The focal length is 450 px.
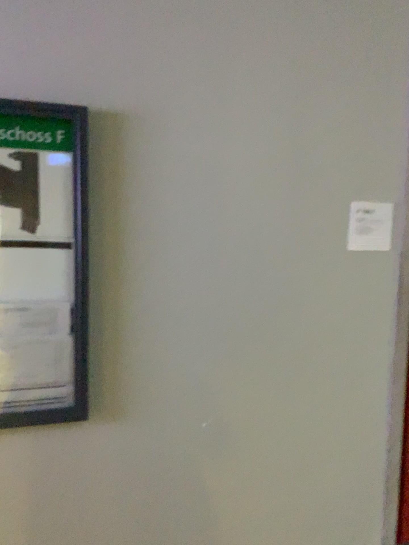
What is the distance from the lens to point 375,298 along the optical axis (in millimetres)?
2033

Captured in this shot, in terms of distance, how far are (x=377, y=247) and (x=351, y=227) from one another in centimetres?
16

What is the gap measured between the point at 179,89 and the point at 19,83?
57 centimetres

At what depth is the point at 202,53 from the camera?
171cm

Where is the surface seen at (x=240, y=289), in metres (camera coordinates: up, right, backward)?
(-0.10, 0.15, -1.84)

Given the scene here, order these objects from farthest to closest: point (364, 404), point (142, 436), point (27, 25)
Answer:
point (364, 404), point (142, 436), point (27, 25)

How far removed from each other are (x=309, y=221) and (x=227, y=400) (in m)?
0.83

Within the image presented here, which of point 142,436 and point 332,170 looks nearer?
point 142,436

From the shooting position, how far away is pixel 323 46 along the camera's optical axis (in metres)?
1.84

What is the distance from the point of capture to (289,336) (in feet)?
6.30

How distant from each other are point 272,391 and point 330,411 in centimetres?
31

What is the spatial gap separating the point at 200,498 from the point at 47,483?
62cm

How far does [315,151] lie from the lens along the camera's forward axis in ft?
6.17

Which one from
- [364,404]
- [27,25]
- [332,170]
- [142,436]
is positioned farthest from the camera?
[364,404]

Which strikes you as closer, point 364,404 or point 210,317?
point 210,317

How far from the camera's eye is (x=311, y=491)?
2.02m

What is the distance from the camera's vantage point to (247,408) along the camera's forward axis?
6.20ft

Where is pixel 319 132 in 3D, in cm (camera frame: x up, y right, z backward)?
(57, 49, -188)

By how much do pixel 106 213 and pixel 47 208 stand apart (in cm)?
21

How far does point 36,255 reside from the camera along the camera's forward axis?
1.60 metres

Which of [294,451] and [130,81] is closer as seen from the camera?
[130,81]

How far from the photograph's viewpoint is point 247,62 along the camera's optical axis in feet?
5.76

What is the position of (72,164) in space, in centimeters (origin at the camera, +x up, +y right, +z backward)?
(37, -47, -160)
